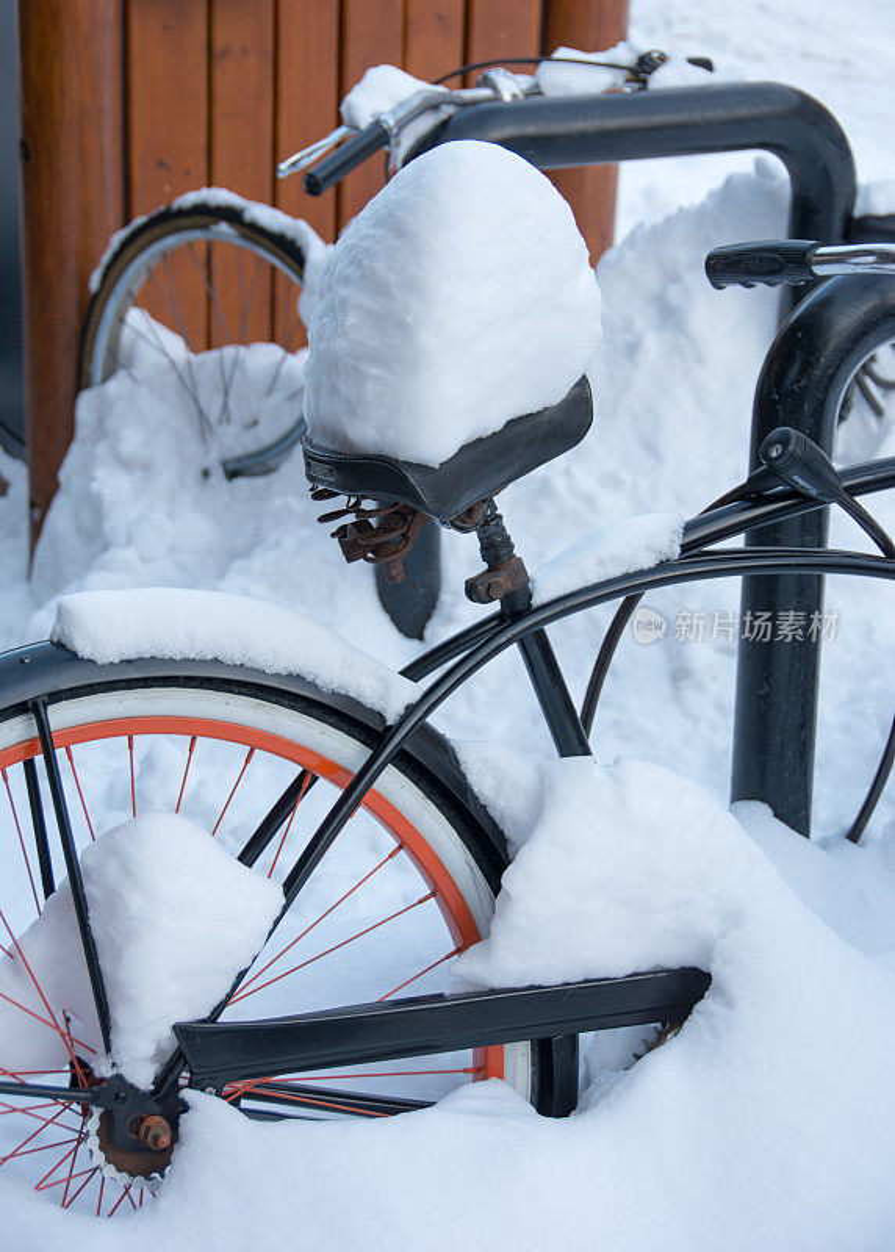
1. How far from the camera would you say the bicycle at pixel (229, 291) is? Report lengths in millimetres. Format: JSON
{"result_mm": 3187}
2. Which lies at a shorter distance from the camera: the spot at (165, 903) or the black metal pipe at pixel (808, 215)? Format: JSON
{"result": "spot at (165, 903)"}
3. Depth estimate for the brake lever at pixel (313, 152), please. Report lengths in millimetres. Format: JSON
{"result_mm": 2120}
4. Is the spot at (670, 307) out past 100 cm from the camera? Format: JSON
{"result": true}
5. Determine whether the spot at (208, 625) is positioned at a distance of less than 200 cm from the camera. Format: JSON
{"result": true}
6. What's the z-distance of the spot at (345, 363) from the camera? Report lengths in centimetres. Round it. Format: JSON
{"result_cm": 146}
